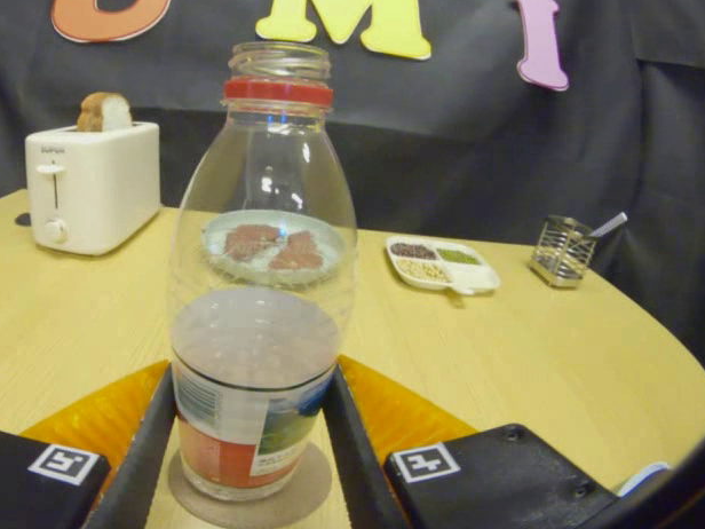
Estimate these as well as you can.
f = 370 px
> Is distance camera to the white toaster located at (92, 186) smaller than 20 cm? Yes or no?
no
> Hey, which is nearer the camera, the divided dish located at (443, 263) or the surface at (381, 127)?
The divided dish located at (443, 263) is in front.
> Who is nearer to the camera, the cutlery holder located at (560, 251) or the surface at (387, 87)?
the cutlery holder located at (560, 251)
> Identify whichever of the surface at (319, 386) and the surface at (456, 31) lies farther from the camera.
That would be the surface at (456, 31).
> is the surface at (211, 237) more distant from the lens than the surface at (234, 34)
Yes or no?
no
